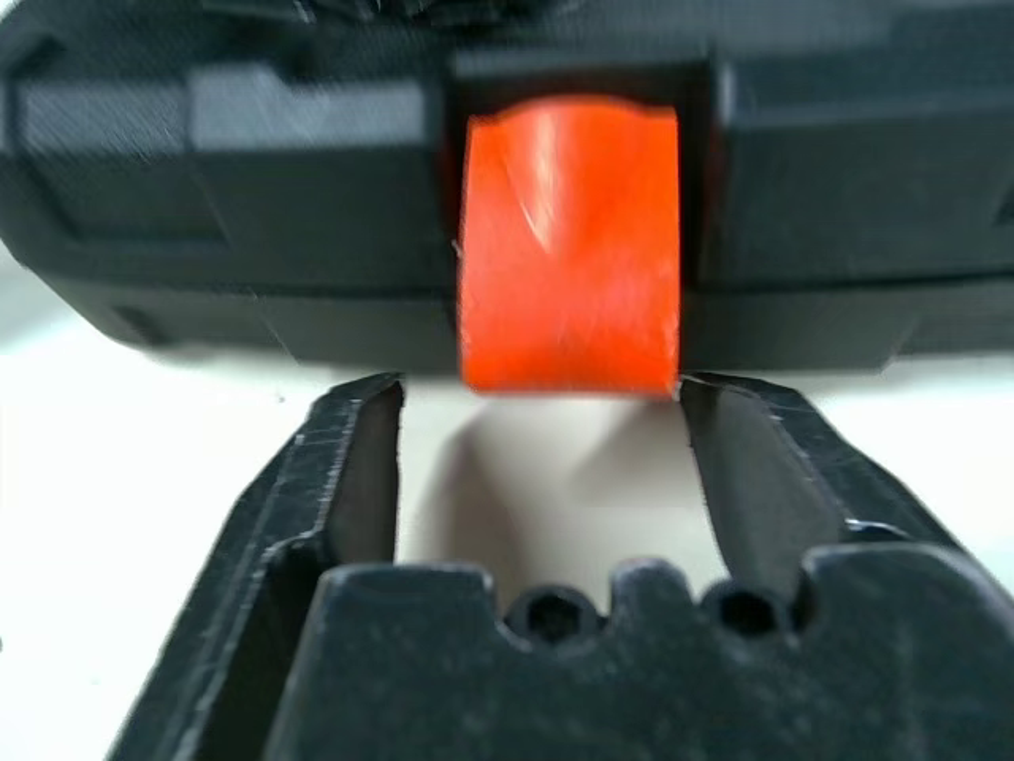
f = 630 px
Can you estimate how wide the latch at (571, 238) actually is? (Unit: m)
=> About 0.027 m.
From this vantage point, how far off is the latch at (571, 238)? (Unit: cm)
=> It's 7.7 cm away.
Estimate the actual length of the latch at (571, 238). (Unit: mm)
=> around 38 mm
